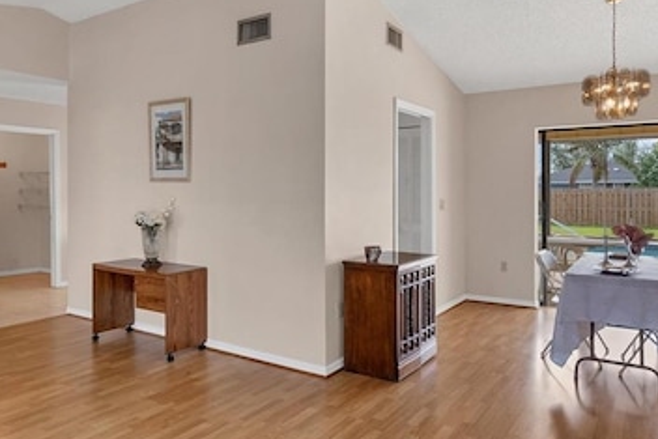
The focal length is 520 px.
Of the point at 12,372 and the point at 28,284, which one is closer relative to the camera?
the point at 12,372

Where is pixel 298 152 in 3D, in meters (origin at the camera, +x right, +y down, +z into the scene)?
(-0.22, -0.51, 3.80)

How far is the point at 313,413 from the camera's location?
320cm

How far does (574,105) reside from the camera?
5.54m

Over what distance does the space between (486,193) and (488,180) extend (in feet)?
0.52

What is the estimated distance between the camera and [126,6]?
490 centimetres

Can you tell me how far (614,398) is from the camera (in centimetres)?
337

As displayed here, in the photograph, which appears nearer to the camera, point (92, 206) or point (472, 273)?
point (92, 206)

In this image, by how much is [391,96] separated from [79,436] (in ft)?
11.2

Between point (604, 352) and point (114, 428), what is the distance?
3667 mm

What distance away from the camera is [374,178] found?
4.35 meters

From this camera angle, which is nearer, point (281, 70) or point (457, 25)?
point (281, 70)

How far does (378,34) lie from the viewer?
435 cm

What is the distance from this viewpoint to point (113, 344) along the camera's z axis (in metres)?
4.58

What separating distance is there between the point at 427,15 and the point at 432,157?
58.2 inches

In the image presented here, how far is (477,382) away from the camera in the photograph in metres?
3.69

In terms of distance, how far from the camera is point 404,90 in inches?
188

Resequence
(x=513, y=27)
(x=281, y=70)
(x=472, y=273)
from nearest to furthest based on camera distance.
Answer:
(x=281, y=70) < (x=513, y=27) < (x=472, y=273)

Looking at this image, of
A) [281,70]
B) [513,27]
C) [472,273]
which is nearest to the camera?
[281,70]

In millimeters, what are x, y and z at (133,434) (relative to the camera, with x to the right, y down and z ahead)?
(-1070, 1174, 2940)

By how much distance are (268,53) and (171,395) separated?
2.53 metres

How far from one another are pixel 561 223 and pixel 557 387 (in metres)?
3.29

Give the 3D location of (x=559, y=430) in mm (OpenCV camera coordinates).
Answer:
(1307, 1185, 2941)
